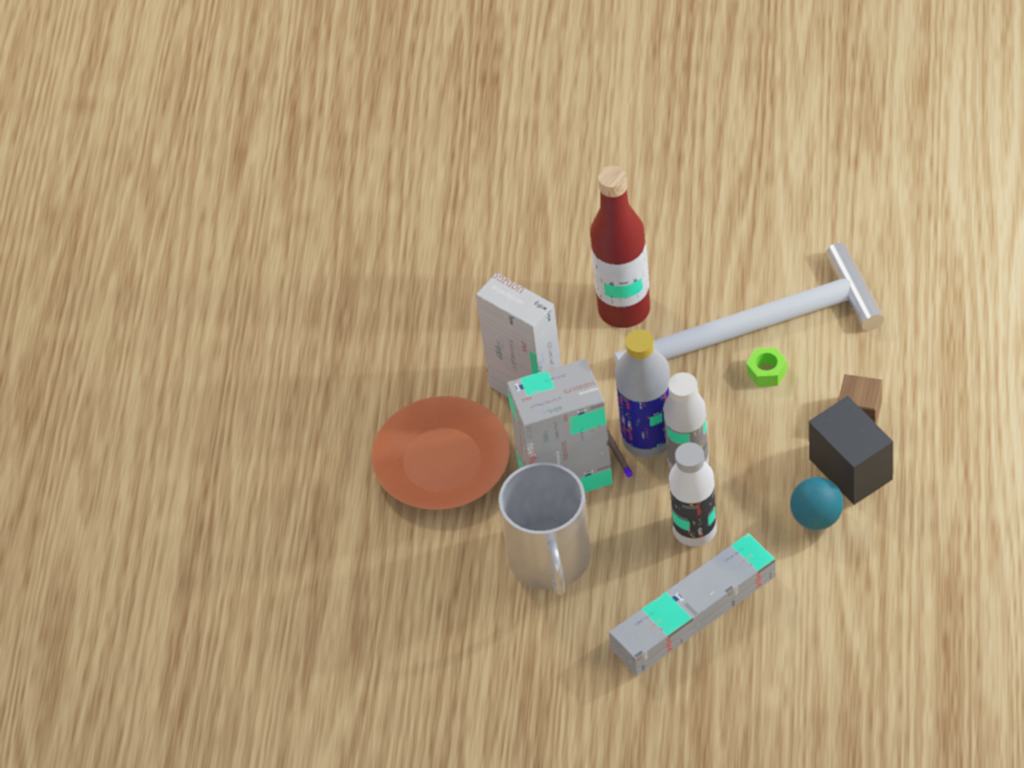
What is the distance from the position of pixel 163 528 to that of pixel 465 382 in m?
0.375

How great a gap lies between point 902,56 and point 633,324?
50.1 centimetres

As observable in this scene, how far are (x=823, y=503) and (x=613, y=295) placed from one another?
1.179ft

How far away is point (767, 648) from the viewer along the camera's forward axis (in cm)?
362.9

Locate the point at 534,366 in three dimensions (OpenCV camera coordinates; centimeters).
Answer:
(2.4, -1.9, 375.8)

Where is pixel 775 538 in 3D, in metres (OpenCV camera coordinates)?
(0.282, 0.165, 3.710)

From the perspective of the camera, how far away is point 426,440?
381.9cm

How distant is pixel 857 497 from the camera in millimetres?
3719

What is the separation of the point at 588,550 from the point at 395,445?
0.866 feet

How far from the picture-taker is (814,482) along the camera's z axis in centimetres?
368.1

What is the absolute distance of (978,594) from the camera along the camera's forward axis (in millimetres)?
3647

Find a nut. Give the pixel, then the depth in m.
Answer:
[766,358], 3.841 m

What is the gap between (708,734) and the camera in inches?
140.70

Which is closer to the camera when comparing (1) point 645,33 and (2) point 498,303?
(2) point 498,303

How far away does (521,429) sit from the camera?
3.666 metres

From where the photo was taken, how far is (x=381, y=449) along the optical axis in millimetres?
3802

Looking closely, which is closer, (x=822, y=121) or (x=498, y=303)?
(x=498, y=303)
